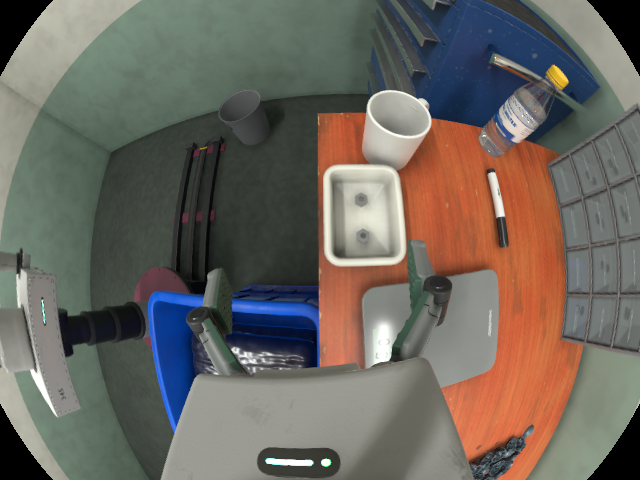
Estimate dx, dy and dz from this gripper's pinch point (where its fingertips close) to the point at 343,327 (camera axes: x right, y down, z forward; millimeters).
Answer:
(35, 97, 118)

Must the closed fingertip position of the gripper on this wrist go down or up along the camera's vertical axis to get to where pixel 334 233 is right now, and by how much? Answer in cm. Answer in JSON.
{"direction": "up", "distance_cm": 3.0}

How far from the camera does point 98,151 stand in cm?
117.8

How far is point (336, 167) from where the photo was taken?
266 mm

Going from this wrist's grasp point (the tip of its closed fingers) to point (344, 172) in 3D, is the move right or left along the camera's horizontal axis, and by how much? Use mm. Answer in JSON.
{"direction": "right", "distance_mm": 36}

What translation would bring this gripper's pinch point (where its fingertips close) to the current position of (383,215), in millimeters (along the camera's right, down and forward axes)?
(91, -55, 132)

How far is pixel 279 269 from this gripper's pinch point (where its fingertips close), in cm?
92.1

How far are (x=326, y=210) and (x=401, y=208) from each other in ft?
0.304

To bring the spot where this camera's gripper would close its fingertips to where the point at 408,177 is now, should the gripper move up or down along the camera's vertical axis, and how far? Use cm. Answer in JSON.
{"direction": "up", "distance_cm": 11.5}

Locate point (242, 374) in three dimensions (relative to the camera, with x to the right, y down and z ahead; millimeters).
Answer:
(-30, 51, 68)

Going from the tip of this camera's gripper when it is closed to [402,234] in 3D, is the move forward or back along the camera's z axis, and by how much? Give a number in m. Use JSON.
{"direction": "forward", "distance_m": 0.090}

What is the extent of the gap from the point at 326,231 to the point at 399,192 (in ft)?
0.343

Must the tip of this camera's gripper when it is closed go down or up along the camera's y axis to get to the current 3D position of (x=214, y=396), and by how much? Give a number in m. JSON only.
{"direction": "down", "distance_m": 0.025}

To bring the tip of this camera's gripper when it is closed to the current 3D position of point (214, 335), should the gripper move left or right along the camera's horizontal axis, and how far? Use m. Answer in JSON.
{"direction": "left", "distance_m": 0.048}

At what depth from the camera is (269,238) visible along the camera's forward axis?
1075 mm

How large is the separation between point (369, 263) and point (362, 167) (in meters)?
0.121

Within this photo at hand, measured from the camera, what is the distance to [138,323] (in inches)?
23.21

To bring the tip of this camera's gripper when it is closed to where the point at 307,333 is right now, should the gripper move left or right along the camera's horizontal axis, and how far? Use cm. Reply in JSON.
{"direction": "left", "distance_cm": 3.3}

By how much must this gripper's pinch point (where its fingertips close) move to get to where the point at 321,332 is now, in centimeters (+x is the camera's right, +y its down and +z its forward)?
(0.6, 10.4, 11.9)

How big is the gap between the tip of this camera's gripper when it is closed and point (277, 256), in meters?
0.927
